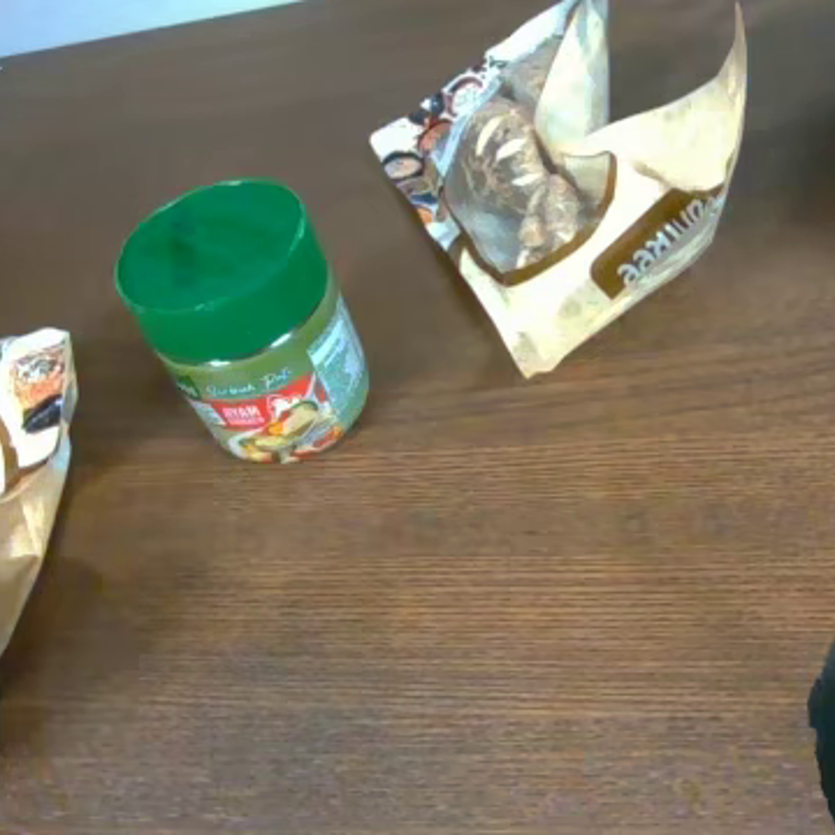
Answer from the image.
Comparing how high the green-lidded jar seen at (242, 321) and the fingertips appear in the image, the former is higher.
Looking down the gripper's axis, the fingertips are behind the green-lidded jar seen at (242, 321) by 15 cm.
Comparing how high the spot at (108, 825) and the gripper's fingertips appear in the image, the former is lower.
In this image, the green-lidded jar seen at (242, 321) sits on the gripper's left.
